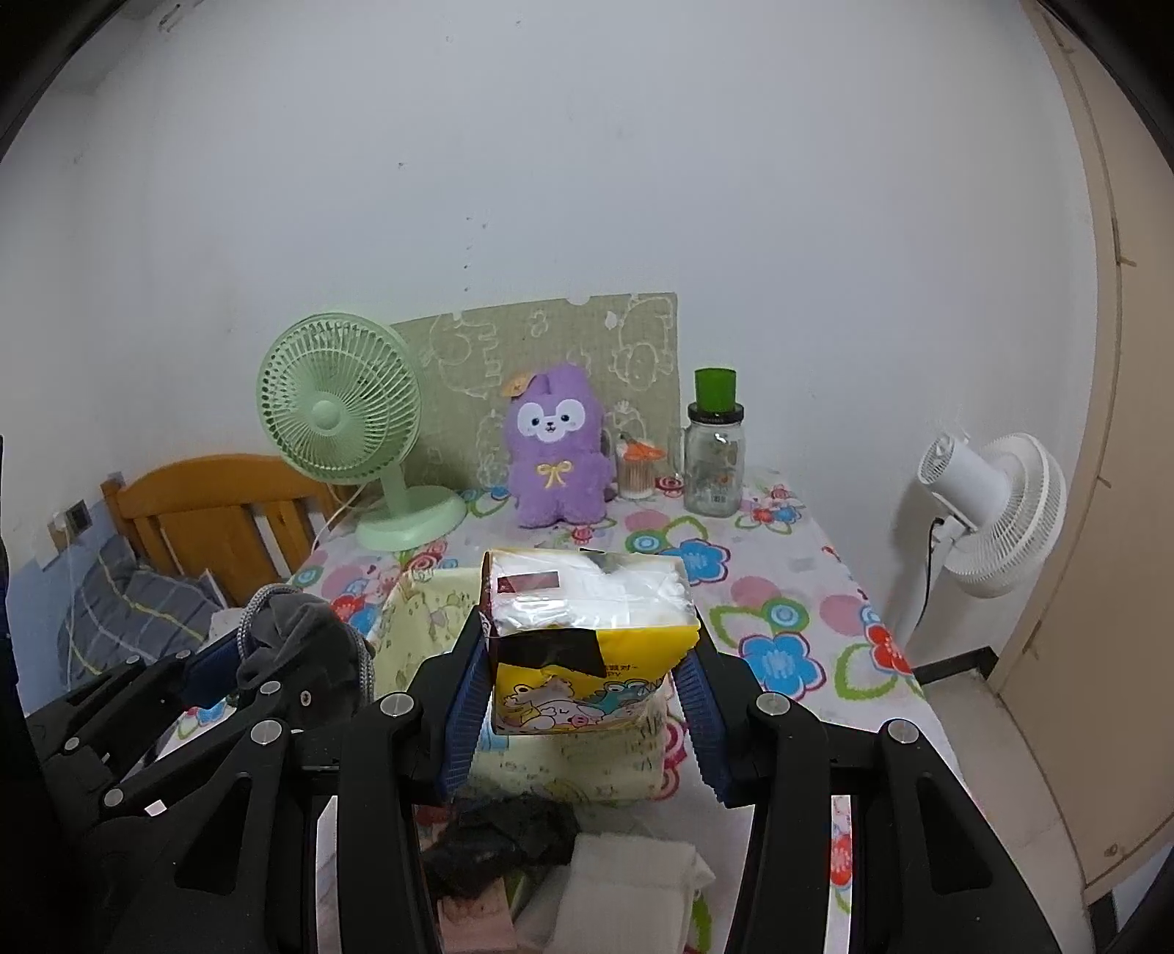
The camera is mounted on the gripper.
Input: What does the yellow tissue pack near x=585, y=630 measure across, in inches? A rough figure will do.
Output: 2 inches.
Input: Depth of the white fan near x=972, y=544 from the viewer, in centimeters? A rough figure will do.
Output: 52 centimeters.
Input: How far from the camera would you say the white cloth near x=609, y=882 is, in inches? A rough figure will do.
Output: 7 inches.
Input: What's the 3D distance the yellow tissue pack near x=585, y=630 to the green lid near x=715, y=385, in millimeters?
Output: 477 millimeters.
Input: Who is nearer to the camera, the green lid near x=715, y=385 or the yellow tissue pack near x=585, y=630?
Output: The yellow tissue pack.
